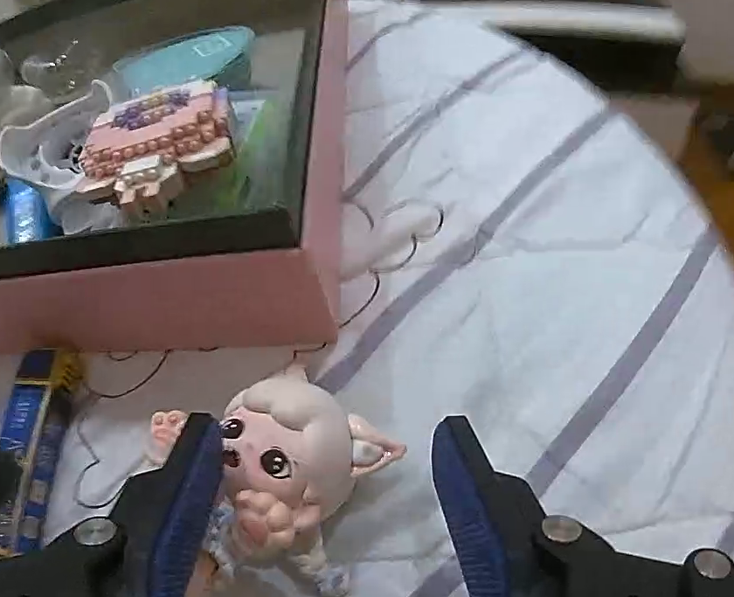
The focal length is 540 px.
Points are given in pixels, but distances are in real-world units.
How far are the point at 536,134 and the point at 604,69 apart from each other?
0.877 metres

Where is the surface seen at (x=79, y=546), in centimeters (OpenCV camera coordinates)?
(-4.2, 3.8, 6.6)

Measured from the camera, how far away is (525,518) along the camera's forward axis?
0.082 meters

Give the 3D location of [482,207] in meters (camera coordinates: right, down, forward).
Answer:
(0.043, -0.033, 0.193)

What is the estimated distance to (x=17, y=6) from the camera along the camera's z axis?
3.197 ft

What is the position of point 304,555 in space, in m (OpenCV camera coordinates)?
(-0.015, 0.066, 0.126)

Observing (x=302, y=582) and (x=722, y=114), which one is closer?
(x=302, y=582)

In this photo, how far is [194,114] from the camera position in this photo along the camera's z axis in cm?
15.3

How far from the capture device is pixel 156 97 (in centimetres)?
16.4

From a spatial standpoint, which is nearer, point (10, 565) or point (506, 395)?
point (10, 565)

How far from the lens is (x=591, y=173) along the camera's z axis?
198 millimetres

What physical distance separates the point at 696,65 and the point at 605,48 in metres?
0.616

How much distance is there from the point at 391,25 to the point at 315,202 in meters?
0.183

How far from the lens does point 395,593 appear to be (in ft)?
0.407

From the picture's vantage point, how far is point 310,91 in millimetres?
165

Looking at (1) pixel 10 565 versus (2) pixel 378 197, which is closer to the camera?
(1) pixel 10 565

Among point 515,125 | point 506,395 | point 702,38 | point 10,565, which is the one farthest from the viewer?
point 702,38

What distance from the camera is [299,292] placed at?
0.486 feet

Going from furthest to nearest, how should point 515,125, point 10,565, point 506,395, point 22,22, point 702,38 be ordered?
point 702,38 → point 22,22 → point 515,125 → point 506,395 → point 10,565

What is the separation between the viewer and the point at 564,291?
16.9cm

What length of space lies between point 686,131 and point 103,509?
1191 millimetres

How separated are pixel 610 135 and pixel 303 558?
203 millimetres
